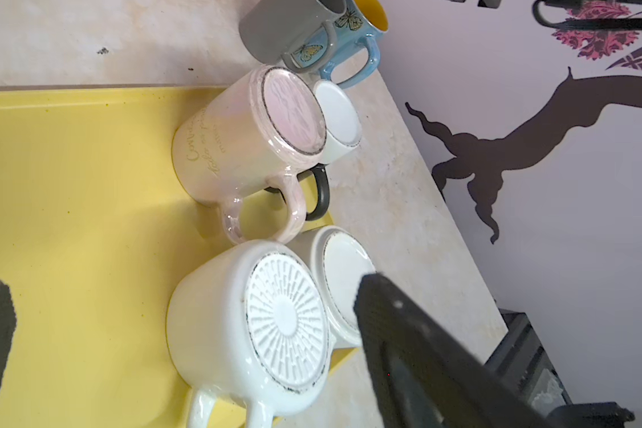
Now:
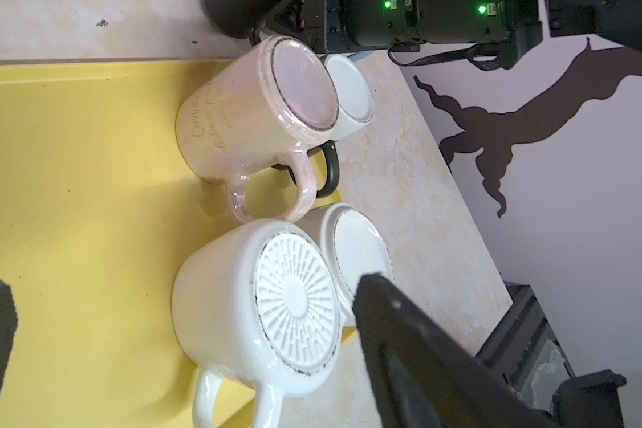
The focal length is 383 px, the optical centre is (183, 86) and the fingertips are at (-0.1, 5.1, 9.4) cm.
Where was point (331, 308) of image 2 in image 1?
[320, 328]
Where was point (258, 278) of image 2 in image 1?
[249, 297]
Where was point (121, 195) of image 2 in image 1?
[118, 217]
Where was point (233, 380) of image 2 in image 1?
[225, 400]
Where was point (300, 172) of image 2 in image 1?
[289, 195]
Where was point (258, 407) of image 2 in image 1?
[249, 425]
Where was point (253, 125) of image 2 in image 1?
[245, 149]
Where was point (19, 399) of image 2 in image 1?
[16, 416]
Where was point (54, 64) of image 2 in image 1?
[57, 89]
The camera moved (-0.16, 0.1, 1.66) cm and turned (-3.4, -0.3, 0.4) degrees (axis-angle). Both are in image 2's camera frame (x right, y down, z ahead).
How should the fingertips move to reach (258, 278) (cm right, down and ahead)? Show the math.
Same point in image 1: (249, 297)
Lens distortion: small, but non-square pixels can throw off triangulation
Estimated depth ≈ 22.7 cm
Right of the camera ≈ 4.5 cm
Down from the camera ≈ 10.7 cm
From the fingertips = (right, down, depth) − fingertips = (4.5, 10.7, 22.7) − (-0.1, 5.1, 9.4) = (4.6, 5.6, 13.3) cm
Between the fingers? no
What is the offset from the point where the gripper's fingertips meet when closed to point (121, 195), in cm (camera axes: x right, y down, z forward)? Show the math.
Same point in image 1: (118, 217)
Lens distortion: small
Without the rotation = (118, 217) rotated by (3.4, 0.3, -0.4) degrees = (122, 192)
Shift in y = 192 − 195 = -3 px, too small to triangulate
Estimated depth ≈ 29.5 cm
Right of the camera ≈ -4.8 cm
Down from the camera ≈ 7.9 cm
From the fingertips = (right, down, depth) − fingertips = (-4.8, 7.9, 29.5) − (-0.1, 5.1, 9.4) = (-4.7, 2.8, 20.1) cm
Between the fingers? no
